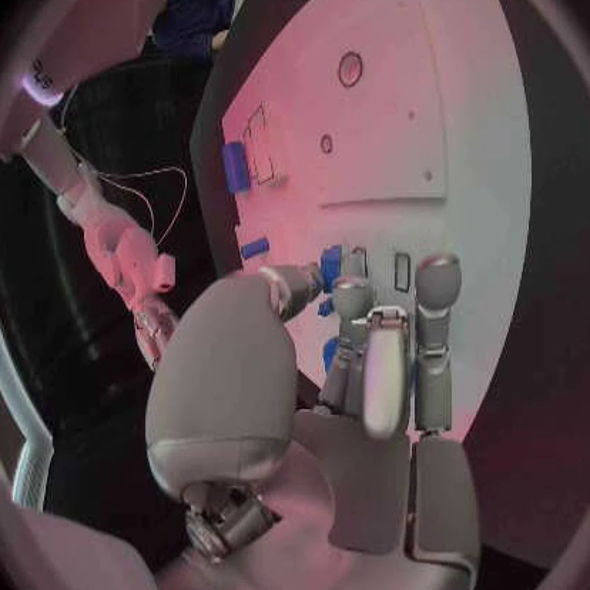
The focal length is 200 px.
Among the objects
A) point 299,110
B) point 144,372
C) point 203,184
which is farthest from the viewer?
point 144,372

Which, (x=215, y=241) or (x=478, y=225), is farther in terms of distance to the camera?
(x=215, y=241)

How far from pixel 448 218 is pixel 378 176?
51mm

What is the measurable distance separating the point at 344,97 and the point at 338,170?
4.6 centimetres

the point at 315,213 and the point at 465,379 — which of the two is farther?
the point at 315,213

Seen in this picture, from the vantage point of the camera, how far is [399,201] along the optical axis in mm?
113

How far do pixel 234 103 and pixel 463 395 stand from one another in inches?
15.38

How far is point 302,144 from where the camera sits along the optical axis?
0.158 metres

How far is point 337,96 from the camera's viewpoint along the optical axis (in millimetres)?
114

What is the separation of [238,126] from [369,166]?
22.5 cm

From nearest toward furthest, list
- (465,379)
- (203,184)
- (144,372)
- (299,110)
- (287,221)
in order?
(465,379), (299,110), (287,221), (203,184), (144,372)

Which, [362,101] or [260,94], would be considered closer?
[362,101]

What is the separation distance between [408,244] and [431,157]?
0.154ft

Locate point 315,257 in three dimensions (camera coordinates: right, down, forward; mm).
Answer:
(21, -31, 195)

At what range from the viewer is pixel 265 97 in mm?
176

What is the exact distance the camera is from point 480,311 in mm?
88

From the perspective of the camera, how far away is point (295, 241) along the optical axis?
217 mm

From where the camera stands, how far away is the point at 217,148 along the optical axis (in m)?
0.339

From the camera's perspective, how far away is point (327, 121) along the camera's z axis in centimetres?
12.9

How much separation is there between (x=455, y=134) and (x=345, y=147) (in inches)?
3.01

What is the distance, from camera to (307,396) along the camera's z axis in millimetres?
388

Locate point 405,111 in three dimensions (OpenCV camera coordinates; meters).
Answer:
(0.064, -0.088, 0.084)

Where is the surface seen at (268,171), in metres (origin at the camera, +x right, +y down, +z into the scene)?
(-0.029, -0.104, 0.188)
